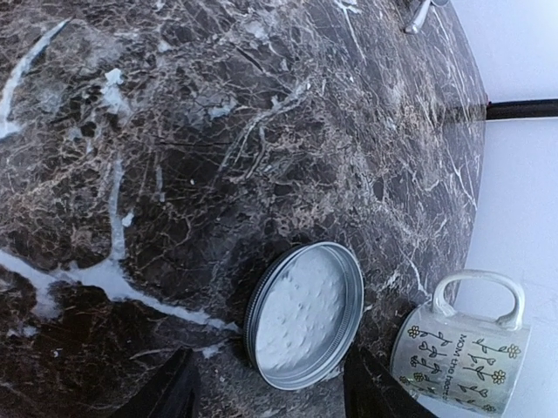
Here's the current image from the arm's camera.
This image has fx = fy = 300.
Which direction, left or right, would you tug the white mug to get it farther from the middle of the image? Right
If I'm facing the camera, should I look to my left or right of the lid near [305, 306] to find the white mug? Left
